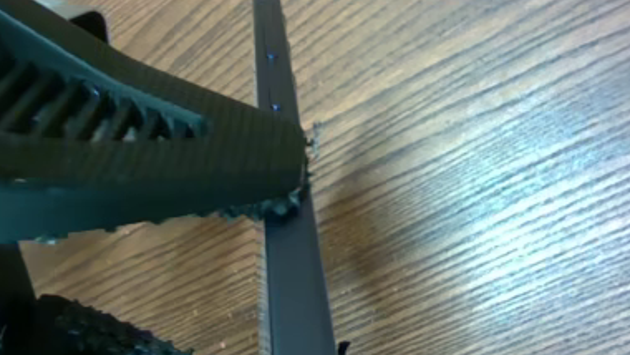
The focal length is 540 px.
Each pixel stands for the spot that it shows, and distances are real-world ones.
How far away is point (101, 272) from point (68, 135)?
0.243m

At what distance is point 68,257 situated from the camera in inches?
12.19

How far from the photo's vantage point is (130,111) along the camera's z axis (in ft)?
0.278

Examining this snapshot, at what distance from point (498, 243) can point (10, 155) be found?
20.2 cm

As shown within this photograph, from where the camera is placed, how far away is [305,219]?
0.268ft

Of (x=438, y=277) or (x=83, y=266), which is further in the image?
(x=83, y=266)

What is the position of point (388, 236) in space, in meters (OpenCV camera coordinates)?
(0.033, 0.027, 0.245)

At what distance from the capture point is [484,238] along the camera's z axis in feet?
0.755

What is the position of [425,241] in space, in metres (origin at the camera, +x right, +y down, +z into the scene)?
(0.048, 0.028, 0.239)

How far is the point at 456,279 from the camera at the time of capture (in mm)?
230

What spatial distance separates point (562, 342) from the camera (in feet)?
0.691

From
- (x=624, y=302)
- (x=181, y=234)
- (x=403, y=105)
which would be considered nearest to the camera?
(x=624, y=302)

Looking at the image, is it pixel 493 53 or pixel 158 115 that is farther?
pixel 493 53

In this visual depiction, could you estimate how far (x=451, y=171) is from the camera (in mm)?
243

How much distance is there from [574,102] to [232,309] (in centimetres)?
18.0

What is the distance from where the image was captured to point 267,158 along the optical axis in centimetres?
8.0

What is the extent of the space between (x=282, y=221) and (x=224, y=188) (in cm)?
1.1

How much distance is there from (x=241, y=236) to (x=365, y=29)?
0.122 metres

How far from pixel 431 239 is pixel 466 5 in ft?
0.366

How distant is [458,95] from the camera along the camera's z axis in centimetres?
25.0

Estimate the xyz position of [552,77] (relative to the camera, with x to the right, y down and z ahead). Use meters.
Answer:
(0.101, -0.043, 0.238)

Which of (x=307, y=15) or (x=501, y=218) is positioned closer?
(x=501, y=218)

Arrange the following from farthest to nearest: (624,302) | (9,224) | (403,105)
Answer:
(403,105), (624,302), (9,224)
